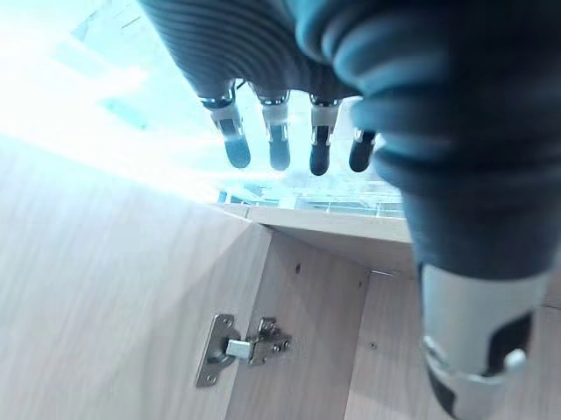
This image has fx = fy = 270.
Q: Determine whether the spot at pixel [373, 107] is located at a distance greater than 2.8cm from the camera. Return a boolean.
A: true
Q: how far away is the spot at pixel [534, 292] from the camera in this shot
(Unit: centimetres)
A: It's 6.2cm away.
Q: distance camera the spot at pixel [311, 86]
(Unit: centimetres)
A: 10.7cm from the camera.
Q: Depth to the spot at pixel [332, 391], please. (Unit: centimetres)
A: Estimated at 42.1cm.
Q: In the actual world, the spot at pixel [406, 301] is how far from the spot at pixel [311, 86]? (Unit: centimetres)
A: Roughly 44.0cm in a straight line.
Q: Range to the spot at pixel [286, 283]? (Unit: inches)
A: 12.2in or so.
